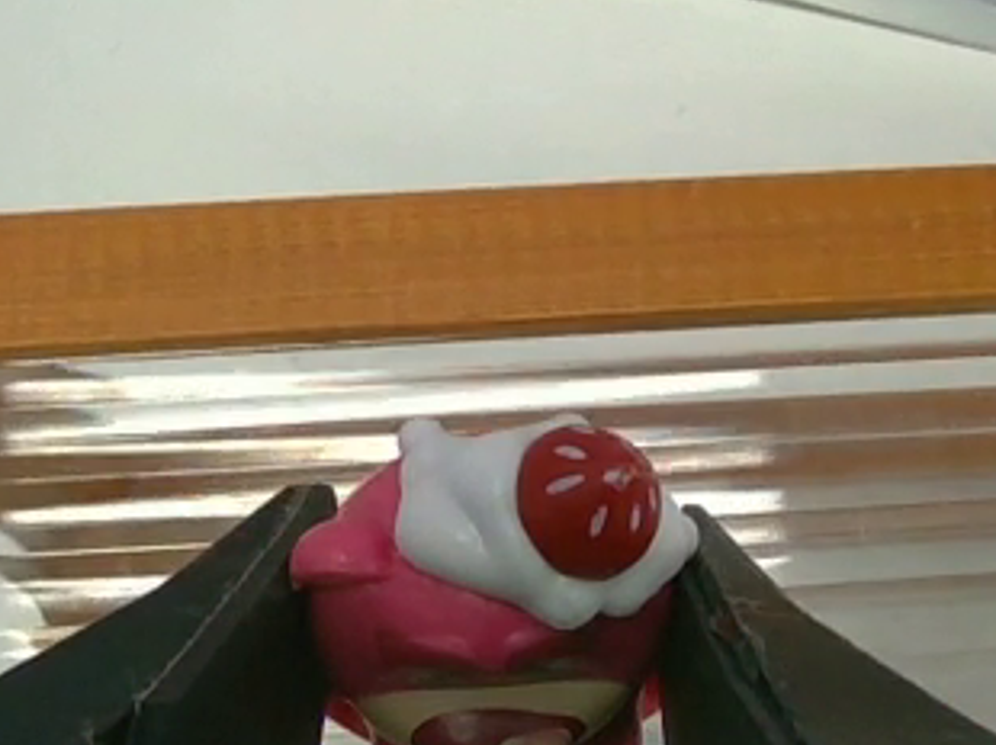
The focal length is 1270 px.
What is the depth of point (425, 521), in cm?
11.8
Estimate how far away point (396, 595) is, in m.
0.120
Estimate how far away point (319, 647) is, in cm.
13.0
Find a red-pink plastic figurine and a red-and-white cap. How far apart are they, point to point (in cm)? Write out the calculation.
Red-pink plastic figurine: at (489, 586), depth ≈ 11.6 cm
Red-and-white cap: at (554, 521), depth ≈ 11.3 cm
Gap across the image ≈ 0.9 cm
Depth gap = 11.6 - 11.3 = 0.3 cm
Total distance = √(gap across the image² + depth gap²) = √(0.9² + 0.3²) = 0.9 cm
